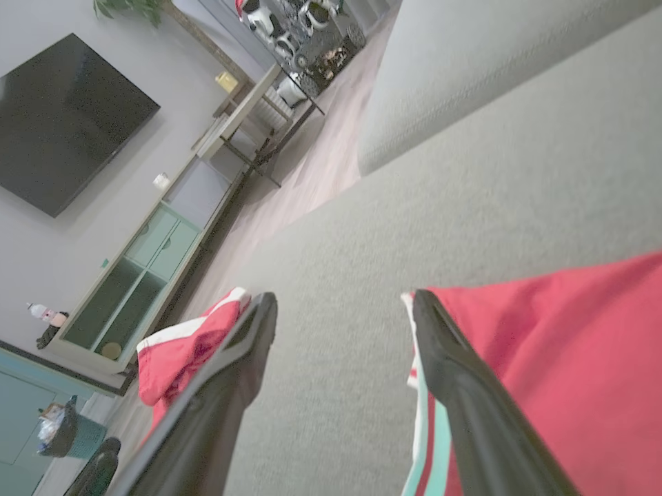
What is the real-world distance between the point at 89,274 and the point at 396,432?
8.154ft

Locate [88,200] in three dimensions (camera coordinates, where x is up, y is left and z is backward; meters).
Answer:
(0.310, 1.575, -2.258)

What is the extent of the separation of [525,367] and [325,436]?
13.6cm

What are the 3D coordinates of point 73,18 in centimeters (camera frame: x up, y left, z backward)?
(165.6, 185.2, -252.9)

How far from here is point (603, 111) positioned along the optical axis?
0.678 ft

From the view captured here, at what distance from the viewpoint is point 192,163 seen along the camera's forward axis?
98.13 inches

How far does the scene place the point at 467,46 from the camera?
19.22 inches

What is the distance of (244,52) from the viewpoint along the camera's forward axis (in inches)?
146.44

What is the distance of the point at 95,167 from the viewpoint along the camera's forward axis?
2276 millimetres

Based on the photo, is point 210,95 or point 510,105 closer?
point 510,105

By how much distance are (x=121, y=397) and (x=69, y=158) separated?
59.90 inches

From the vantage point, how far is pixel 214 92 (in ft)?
10.690

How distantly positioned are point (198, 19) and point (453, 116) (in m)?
3.696

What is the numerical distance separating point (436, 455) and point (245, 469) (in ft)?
0.589

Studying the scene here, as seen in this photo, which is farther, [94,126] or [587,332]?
[94,126]

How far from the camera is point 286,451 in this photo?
9.24 inches

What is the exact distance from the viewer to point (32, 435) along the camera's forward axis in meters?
1.990

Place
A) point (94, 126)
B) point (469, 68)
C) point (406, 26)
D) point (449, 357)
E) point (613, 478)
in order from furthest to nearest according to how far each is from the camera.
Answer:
point (94, 126) > point (406, 26) > point (469, 68) > point (613, 478) > point (449, 357)

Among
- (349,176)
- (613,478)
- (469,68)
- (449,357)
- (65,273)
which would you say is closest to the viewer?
(449,357)

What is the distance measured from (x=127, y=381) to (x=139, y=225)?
0.936 meters

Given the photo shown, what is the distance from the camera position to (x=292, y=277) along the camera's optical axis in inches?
15.57

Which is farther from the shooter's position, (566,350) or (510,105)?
(510,105)

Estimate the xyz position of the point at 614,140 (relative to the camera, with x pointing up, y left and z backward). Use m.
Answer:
(0.060, -0.159, -0.187)
